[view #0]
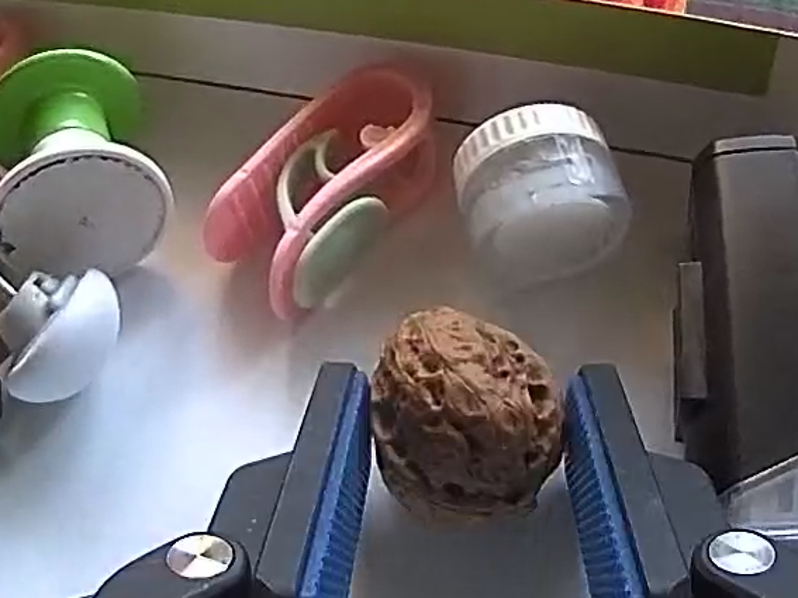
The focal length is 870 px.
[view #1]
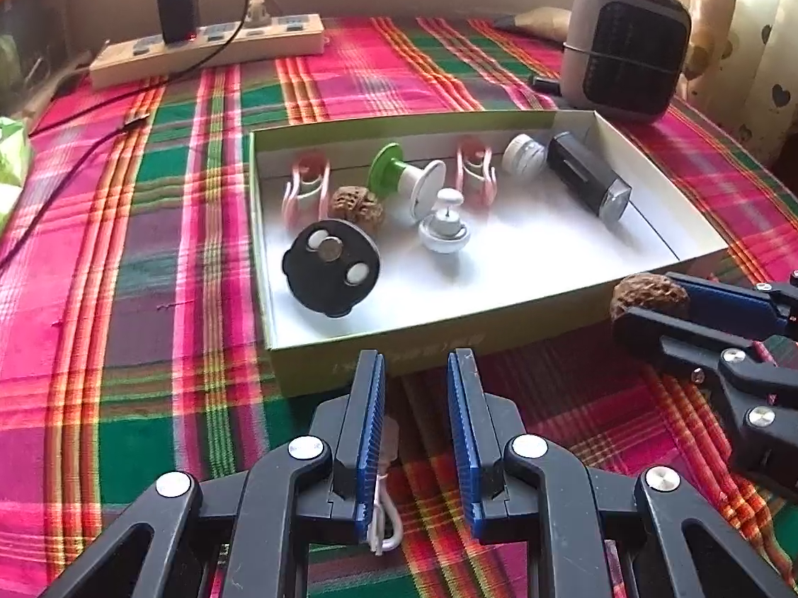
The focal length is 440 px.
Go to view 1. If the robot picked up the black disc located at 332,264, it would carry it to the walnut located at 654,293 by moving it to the right in the frame.
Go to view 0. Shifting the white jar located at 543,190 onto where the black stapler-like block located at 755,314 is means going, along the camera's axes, 3 cm right, 2 cm down and 2 cm back.
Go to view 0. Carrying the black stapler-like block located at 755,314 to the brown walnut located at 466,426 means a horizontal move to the left in the frame.
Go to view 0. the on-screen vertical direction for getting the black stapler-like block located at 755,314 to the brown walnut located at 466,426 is down
